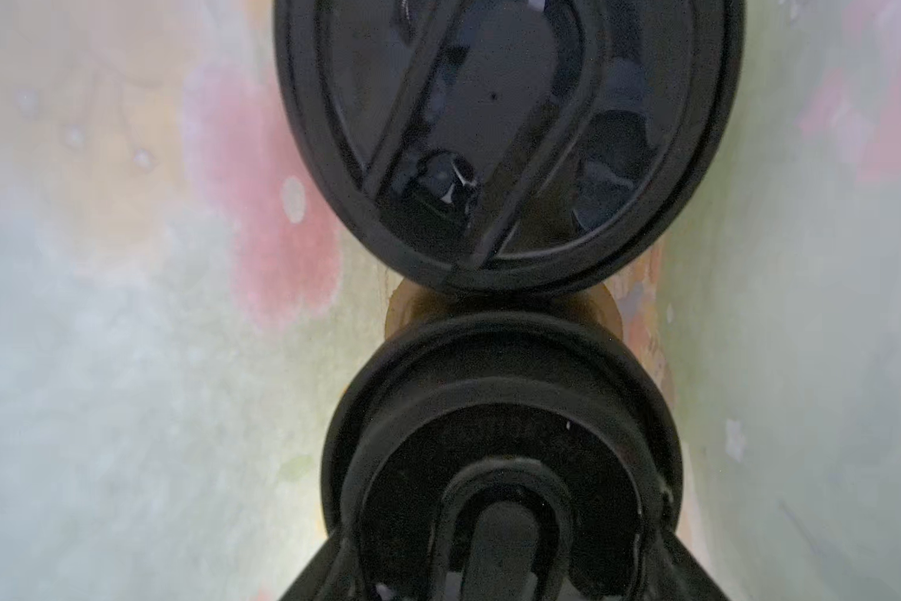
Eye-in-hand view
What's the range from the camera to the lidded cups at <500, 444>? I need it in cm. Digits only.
7.3
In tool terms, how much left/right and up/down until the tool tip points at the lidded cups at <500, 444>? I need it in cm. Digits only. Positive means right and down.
(+0.1, -3.3)
